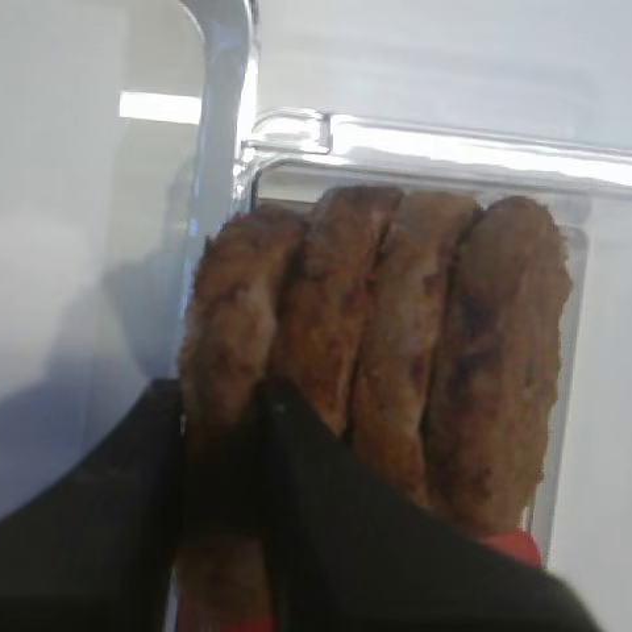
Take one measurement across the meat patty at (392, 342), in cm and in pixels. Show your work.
Physical size ≈ 1.6 cm
Edge pixels: (362, 337), (435, 349)
Size in pixels = √((435 - 362)² + (349 - 337)²) = 74 px
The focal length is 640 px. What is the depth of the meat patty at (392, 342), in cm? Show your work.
Depth = focal length × physical size / size in pixels = 640 × 1.6 / 74 = 13.8 cm
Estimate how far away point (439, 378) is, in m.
0.14
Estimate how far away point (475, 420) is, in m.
0.14
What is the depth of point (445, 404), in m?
0.14
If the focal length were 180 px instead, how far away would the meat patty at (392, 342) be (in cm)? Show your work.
Depth = focal length × physical size / size in pixels = 180 × 1.6 / 74 = 3.9 cm
